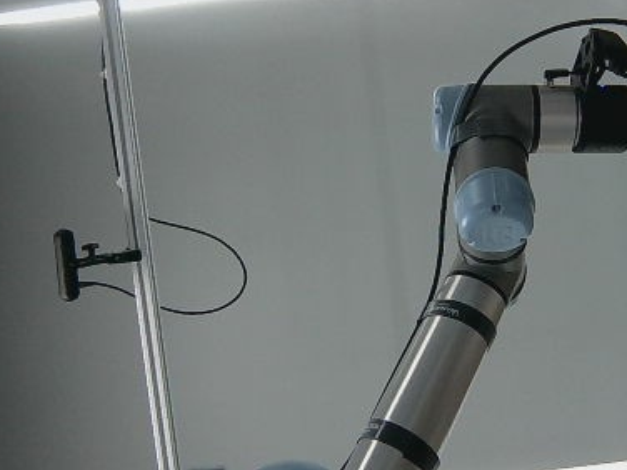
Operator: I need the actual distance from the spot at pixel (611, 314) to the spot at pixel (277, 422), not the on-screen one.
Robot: Approximately 1.04 m.
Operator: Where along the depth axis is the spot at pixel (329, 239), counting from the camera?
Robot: I'd estimate 2.23 m.
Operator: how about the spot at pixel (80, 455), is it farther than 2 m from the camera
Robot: yep
